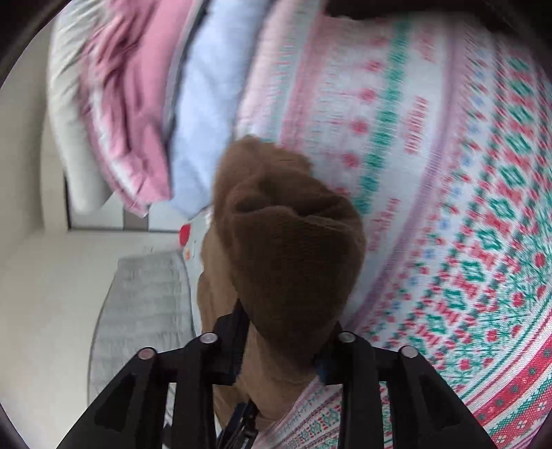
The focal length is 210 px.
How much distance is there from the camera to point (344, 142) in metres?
0.167

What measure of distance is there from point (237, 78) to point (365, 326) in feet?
1.177

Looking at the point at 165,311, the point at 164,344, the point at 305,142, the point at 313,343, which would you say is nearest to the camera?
the point at 313,343

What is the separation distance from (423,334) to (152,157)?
458 millimetres

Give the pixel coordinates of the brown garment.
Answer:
(293,249)

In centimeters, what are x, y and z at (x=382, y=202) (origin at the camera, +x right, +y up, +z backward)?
(7.5, 2.9, -14.0)

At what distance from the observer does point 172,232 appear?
2103 mm

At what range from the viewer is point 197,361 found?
0.214ft

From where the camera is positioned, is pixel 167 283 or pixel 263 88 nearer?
pixel 263 88

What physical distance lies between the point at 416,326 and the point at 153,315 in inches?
49.41

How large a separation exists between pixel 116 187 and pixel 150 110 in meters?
0.257

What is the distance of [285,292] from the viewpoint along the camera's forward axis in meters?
0.092

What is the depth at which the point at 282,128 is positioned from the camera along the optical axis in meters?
0.253

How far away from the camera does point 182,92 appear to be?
10.70 inches

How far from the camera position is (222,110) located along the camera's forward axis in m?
0.295

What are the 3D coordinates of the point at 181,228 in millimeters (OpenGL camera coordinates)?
(-997, 139, -2062)

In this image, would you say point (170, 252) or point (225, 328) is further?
point (170, 252)

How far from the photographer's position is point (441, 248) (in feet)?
0.344
